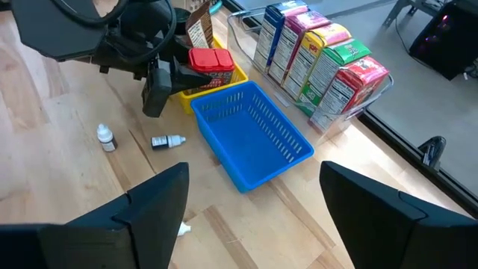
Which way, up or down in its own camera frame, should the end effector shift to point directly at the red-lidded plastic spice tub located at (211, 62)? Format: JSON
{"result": "up"}
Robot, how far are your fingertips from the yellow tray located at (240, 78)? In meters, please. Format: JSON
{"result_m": 0.318}
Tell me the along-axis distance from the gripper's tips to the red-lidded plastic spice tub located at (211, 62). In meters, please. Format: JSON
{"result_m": 0.278}
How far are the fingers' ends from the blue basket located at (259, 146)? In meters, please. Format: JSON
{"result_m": 0.274}
